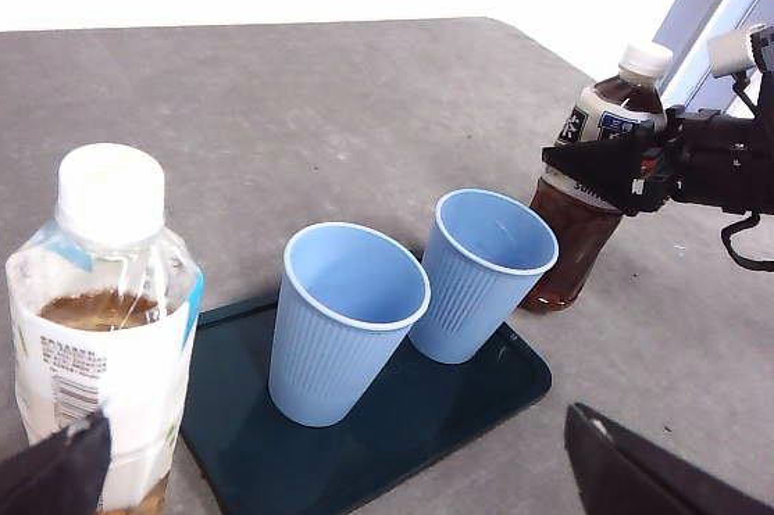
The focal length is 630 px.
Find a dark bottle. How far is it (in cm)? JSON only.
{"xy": [612, 107], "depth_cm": 43.3}
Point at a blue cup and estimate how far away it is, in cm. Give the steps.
Pixel: (355, 293)
Opposite edges: (338, 421), (362, 227)
Apparent size = sqrt((362 - 338)**2 + (421 - 227)**2) = 195 px
Actual size ~ 12.1 cm
Distance from the camera = focal length * actual size / apparent size = 630 * 12.1 / 195 = 39.1 cm
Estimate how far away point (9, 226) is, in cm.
45.1
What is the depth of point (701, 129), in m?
0.41
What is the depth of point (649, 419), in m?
0.48
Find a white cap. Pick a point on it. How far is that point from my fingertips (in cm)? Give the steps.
Where the fingertips would meet: at (344, 426), depth ~ 12.3 cm
White cap: at (111, 183), depth ~ 18.6 cm
Forward = object depth - fingertip depth = 18.6 - 12.3 = 6.3 cm
Right of the fingertips ~ -6.8 cm
Down from the fingertips ~ -5.6 cm
Distance = sqrt(forward**2 + right**2 + down**2) = sqrt(6.3**2 + (-6.8)**2 + (-5.6)**2) = 10.8 cm
